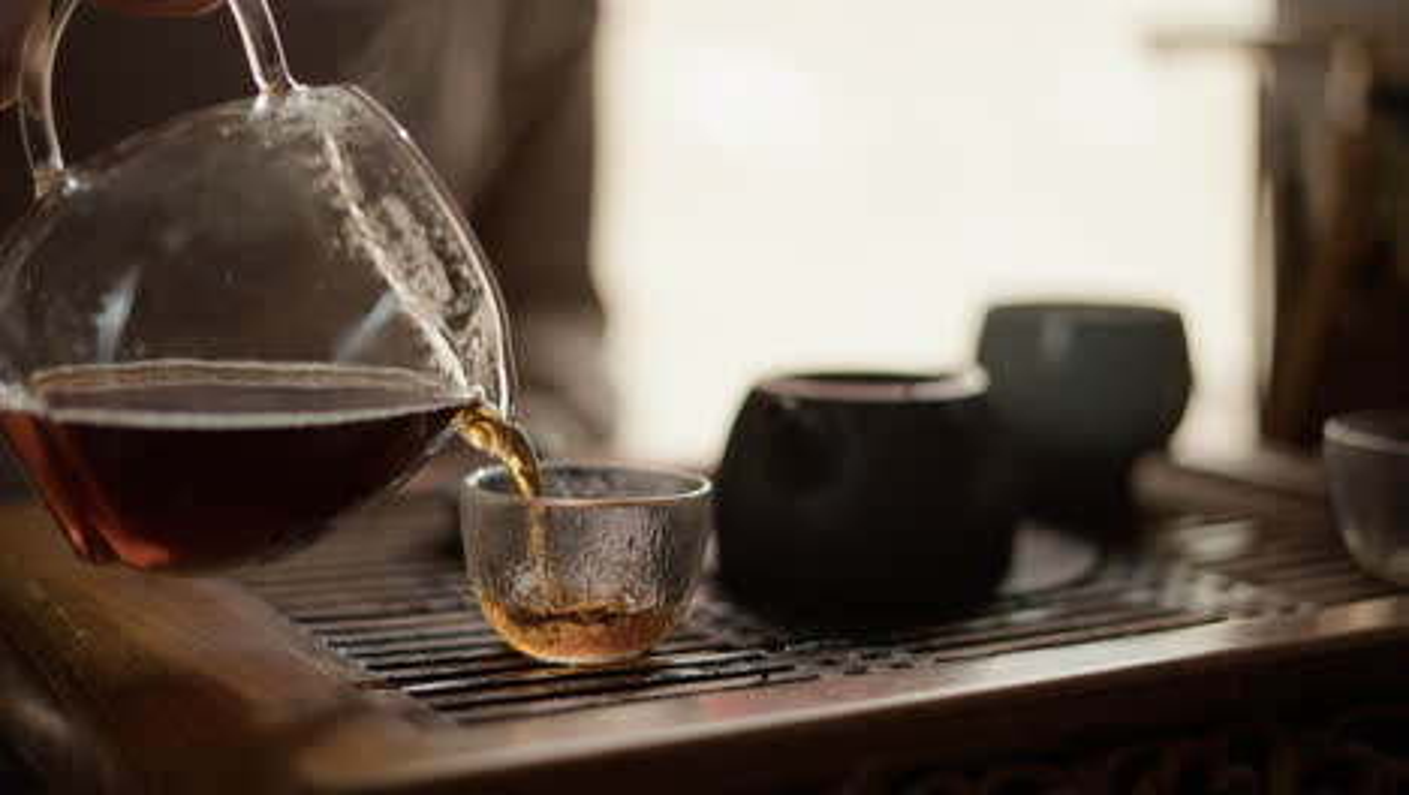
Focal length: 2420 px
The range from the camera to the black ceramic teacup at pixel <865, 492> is 26.3 in.
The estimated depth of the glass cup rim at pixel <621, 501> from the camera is 24.1 in.
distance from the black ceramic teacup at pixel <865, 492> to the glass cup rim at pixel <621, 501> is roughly 3.4 in
